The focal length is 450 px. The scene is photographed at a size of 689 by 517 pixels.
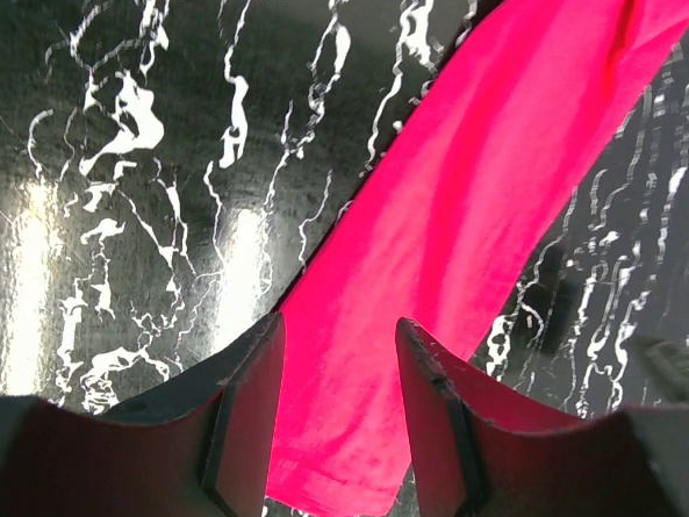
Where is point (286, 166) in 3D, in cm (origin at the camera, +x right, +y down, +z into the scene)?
(-3.6, -5.7, 28.5)

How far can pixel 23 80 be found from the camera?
225 mm

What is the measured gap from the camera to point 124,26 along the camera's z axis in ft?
0.781

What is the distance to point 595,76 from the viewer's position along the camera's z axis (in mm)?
359

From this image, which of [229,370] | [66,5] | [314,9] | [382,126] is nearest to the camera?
[229,370]

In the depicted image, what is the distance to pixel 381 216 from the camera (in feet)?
1.007

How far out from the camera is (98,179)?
245 millimetres

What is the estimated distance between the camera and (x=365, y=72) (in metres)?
0.295

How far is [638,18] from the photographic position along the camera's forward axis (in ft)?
1.155

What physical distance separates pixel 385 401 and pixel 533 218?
0.189 m

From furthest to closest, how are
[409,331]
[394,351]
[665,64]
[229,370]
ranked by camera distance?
[665,64] → [394,351] → [409,331] → [229,370]

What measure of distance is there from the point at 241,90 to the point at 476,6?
0.593 ft

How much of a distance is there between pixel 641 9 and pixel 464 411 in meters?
0.411

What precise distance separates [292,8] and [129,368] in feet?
0.772

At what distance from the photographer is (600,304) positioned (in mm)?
431

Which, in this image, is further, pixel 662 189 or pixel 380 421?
pixel 662 189

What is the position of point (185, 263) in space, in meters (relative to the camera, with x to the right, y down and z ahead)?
(-0.095, 0.003, 0.271)

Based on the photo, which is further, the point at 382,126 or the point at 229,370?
the point at 382,126

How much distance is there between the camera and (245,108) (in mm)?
270

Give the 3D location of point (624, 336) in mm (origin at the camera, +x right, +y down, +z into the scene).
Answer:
(286, 79, 455)

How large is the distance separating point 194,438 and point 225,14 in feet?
0.843

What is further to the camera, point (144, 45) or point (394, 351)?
point (394, 351)

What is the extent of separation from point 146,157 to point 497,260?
26.0 centimetres
